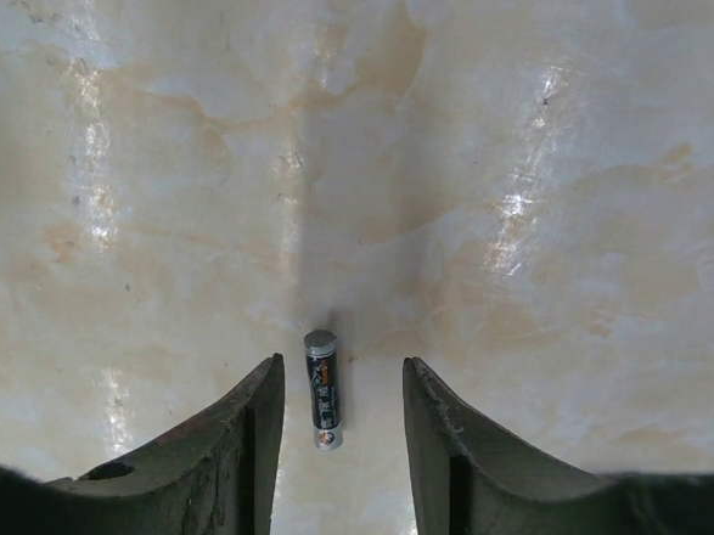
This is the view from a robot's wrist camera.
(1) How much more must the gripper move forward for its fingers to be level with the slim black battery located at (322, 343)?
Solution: 1.4 centimeters
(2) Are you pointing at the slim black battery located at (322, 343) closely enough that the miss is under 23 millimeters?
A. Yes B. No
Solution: A
